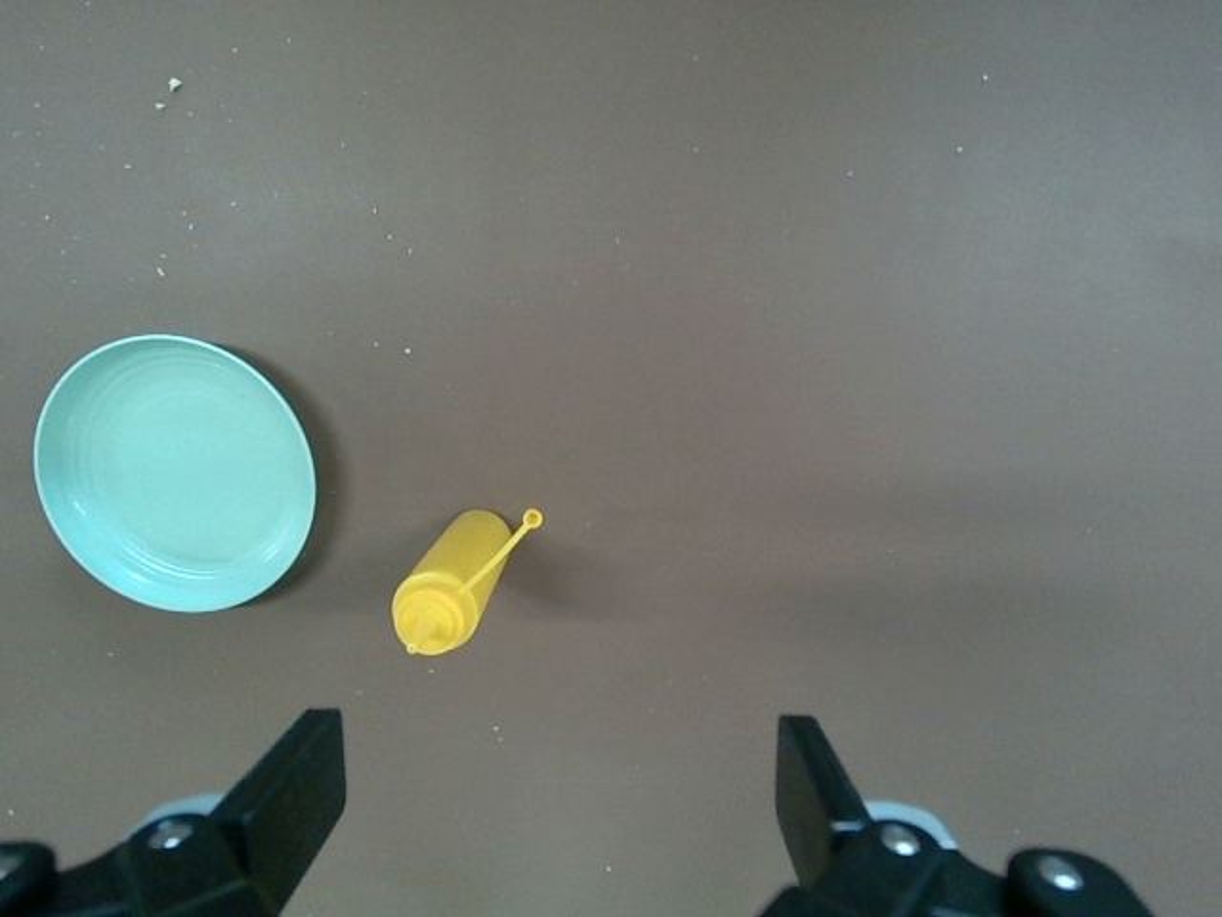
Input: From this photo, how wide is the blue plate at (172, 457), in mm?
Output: 198mm
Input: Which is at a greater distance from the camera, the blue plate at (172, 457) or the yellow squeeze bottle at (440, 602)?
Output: The blue plate
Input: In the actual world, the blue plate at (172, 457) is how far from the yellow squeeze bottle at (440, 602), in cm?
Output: 27.8cm
